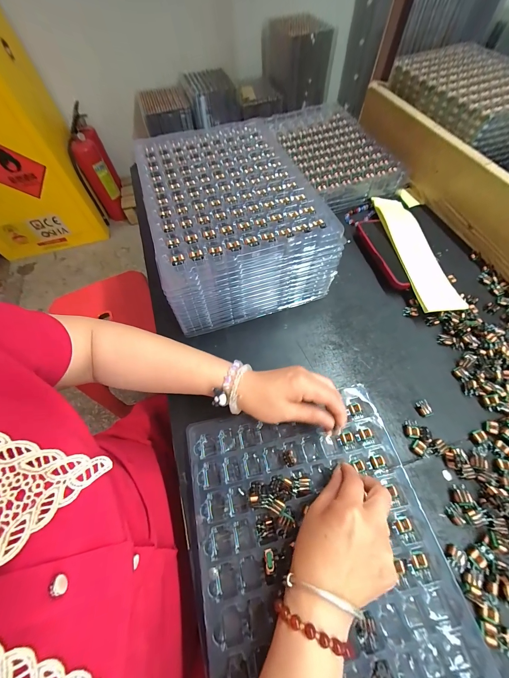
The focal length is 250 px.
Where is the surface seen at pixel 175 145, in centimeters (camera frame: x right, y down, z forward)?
(-14.2, -34.5, 44.2)

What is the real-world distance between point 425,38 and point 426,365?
5.652ft

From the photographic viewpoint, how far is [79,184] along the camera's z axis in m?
1.42

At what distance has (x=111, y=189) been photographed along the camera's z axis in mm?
1585

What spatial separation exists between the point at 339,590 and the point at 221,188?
0.47 metres

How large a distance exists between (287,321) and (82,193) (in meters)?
1.67

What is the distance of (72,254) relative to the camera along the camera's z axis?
1558mm

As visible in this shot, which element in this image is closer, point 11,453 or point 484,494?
point 11,453

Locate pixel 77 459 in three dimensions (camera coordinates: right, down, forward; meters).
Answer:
(-0.137, 0.093, 0.192)

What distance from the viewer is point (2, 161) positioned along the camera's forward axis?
3.836 ft

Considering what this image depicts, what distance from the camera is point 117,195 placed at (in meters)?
1.59

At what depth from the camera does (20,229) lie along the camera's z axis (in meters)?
1.41

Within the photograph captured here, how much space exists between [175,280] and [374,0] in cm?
201.9

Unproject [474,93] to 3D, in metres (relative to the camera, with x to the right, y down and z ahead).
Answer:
(0.468, -0.522, 0.527)

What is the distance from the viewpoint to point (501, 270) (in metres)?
0.42

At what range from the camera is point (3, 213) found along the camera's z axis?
1328mm

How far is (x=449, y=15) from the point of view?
1126 mm

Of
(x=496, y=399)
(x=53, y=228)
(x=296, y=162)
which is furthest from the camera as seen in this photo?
(x=53, y=228)

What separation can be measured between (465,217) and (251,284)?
0.44 meters

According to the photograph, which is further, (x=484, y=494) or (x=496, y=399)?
(x=496, y=399)

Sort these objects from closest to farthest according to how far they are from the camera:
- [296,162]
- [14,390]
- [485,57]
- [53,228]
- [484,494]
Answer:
[14,390] → [484,494] → [296,162] → [485,57] → [53,228]

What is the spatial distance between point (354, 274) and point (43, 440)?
0.47 metres

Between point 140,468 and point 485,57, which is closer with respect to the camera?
point 140,468
